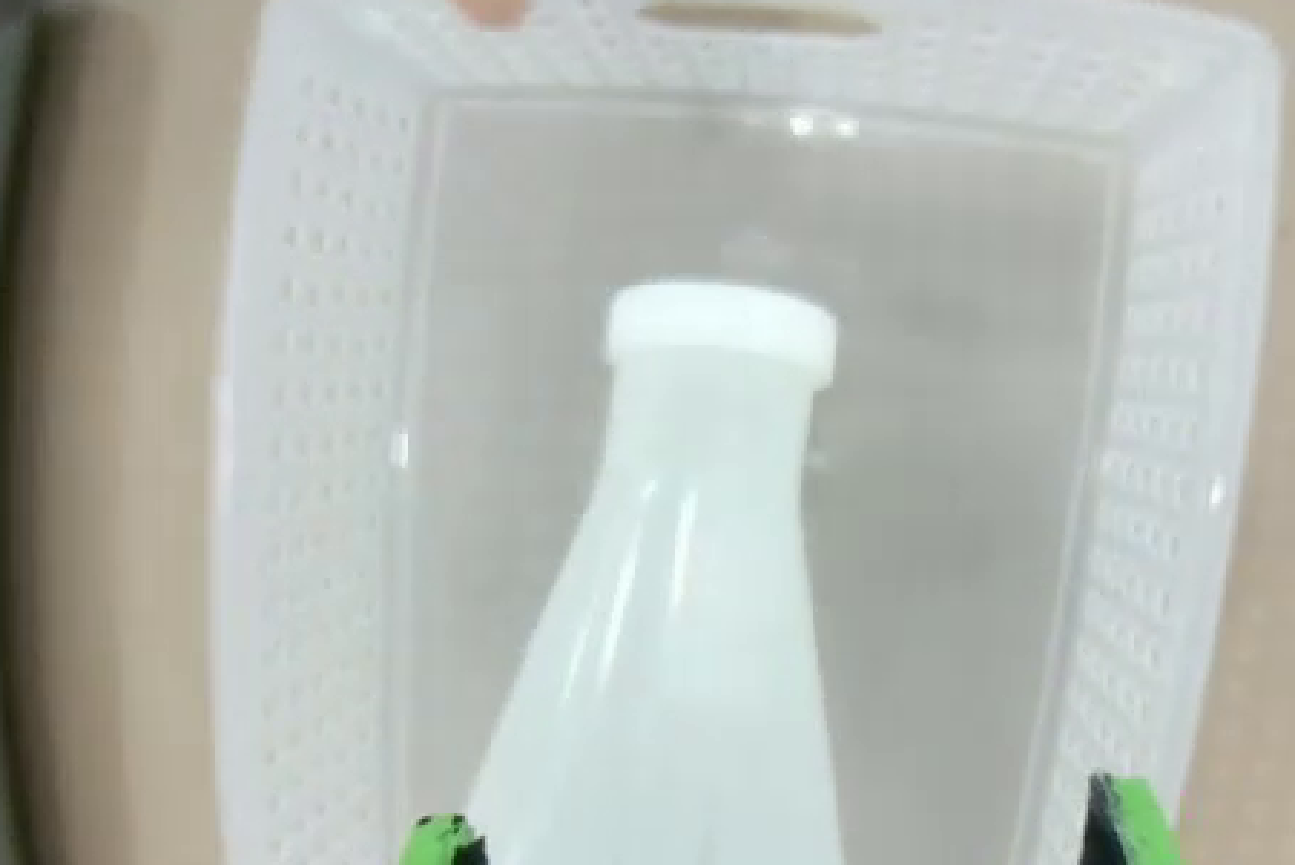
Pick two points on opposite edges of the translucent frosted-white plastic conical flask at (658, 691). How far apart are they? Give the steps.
Real span ≈ 6.8 cm
Endpoints: (508, 696), (818, 686)
Apparent span = sqrt((818 - 508)^2 + (696 - 686)^2) = 310 px
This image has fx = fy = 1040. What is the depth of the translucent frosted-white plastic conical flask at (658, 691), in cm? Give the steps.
Depth = focal length * real span / apparent span = 1040 * 6.8 / 310 = 22.8 cm
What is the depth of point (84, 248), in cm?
27.3
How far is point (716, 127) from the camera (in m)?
0.26
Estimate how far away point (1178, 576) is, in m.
0.20
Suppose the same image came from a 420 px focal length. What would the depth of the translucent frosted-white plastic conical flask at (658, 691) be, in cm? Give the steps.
Depth = focal length * real span / apparent span = 420 * 6.8 / 310 = 9.2 cm
